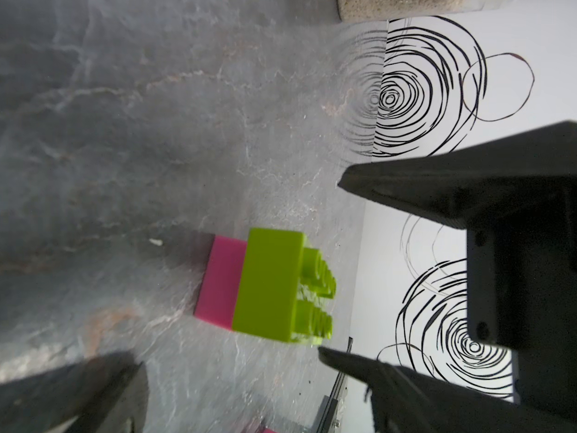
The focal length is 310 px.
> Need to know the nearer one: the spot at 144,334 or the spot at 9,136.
spot at 9,136
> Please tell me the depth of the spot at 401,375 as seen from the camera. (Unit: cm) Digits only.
8.9
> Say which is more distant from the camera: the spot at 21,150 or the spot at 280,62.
spot at 280,62
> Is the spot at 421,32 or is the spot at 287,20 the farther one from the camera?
spot at 421,32
